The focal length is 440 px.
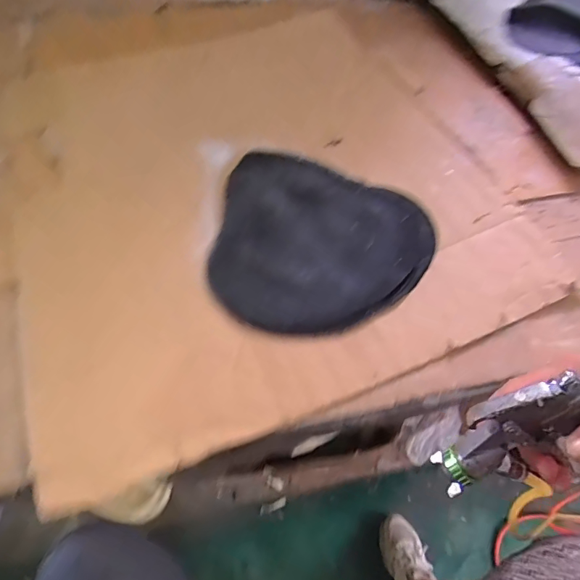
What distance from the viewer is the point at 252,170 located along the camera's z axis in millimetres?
762

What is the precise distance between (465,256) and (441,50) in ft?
1.850

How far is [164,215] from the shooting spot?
76.4 cm

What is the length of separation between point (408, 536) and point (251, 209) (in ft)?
2.916

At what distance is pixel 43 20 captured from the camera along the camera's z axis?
1161mm

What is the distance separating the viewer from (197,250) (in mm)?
700

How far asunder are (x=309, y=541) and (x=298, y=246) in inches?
32.35

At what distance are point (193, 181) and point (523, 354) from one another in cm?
62.5

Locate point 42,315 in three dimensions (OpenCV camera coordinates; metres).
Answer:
(-0.347, 0.036, 0.612)

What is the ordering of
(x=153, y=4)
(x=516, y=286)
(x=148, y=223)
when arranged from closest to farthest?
(x=516, y=286)
(x=148, y=223)
(x=153, y=4)

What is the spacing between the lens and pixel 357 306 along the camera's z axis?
0.647 metres

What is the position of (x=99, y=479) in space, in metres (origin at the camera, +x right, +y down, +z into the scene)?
(-0.208, 0.207, 0.476)

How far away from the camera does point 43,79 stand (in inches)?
37.24

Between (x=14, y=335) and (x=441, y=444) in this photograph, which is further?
(x=441, y=444)

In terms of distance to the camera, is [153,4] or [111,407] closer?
[111,407]

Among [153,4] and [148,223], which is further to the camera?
[153,4]

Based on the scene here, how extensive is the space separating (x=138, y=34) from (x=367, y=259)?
99.2 centimetres

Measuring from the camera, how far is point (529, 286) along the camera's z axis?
0.658 m

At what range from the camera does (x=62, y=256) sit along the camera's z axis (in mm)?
659

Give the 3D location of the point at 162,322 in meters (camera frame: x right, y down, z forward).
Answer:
(-0.181, 0.046, 0.620)

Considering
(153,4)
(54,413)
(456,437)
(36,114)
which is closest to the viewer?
(54,413)

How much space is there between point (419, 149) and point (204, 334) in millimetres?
546

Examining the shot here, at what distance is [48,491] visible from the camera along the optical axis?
0.461 meters
